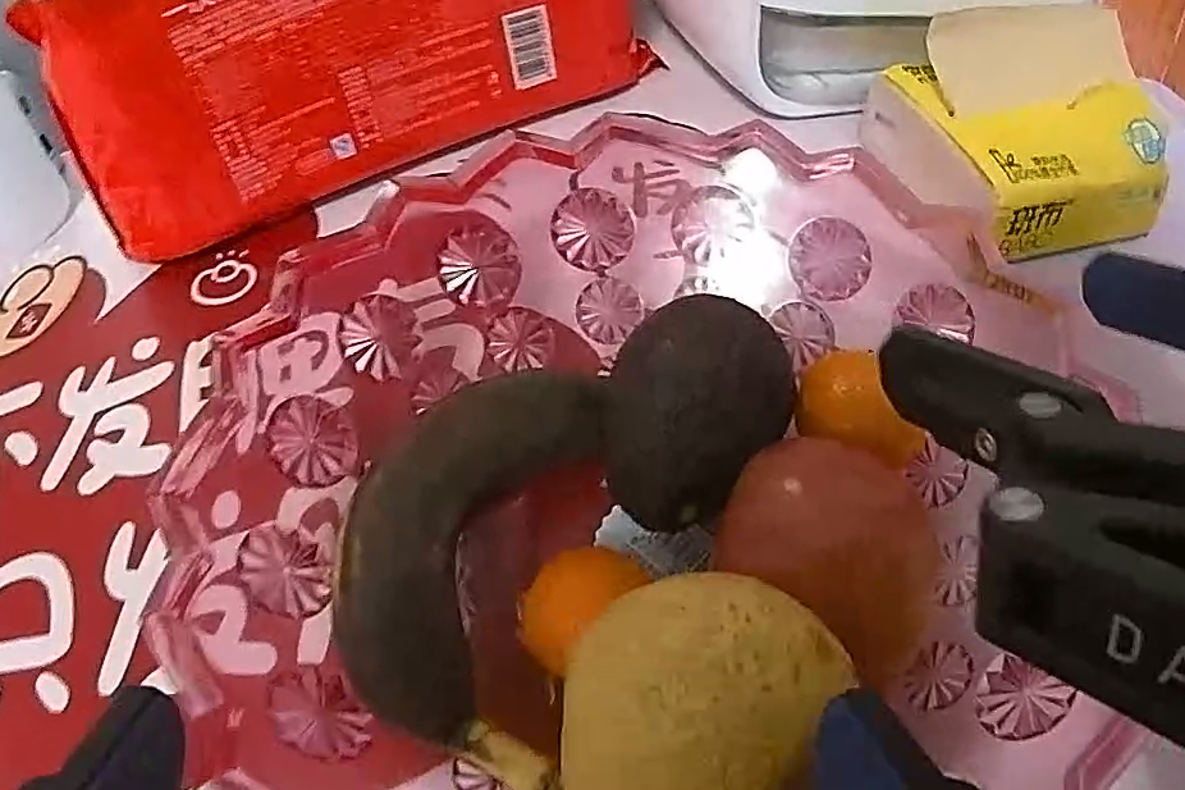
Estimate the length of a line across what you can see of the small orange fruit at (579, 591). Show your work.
Physical span ≈ 3.3 cm
Edge pixels: (527, 649), (617, 550)
Apparent span = √((617 − 527)² + (649 − 550)²) = 134 px
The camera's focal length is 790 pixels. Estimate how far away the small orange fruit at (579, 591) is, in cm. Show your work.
Depth = focal length × physical span ÷ apparent span = 790 × 3.3 ÷ 134 = 19.5 cm
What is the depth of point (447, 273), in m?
0.255
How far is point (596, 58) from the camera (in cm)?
34.6
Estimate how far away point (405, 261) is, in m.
0.249
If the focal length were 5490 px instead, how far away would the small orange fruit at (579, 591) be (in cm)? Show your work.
Depth = focal length × physical span ÷ apparent span = 5490 × 3.3 ÷ 134 = 135.2 cm
